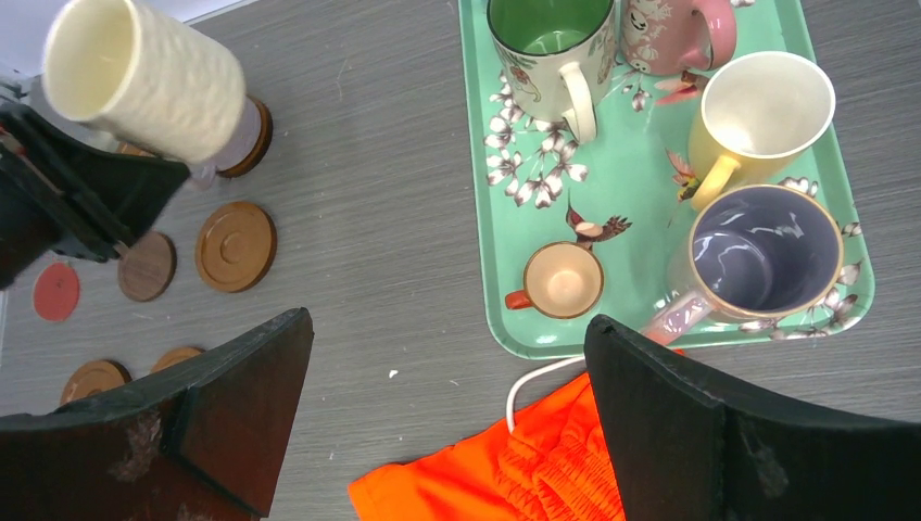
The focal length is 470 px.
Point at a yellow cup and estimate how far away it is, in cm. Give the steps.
Location: (766, 113)
Edge pixels: (711, 79), (781, 169)
Size in the image = √((781 − 711)² + (169 − 79)²) = 114 px
Actual size ≈ 8.1 cm
Distance = focal length × actual size ÷ size in the image = 470 × 8.1 ÷ 114 = 33.4 cm
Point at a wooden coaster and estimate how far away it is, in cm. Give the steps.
Location: (238, 241)
Edge pixels: (236, 202), (236, 291)
Size in the image = 291 − 202 = 89 px
Actual size ≈ 10.8 cm
Distance = focal length × actual size ÷ size in the image = 470 × 10.8 ÷ 89 = 57.0 cm
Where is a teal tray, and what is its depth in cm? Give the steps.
Location: (628, 189)
Edge pixels: (473, 182), (671, 166)
Size in the image = √((671 − 473)² + (182 − 166)²) = 199 px
Actual size ≈ 18.6 cm
Distance = focal length × actual size ÷ size in the image = 470 × 18.6 ÷ 199 = 43.9 cm
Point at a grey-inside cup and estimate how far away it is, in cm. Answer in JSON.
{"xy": [766, 246], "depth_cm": 36.8}
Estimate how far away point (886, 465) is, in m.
0.049
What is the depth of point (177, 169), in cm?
34.5
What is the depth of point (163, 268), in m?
0.580
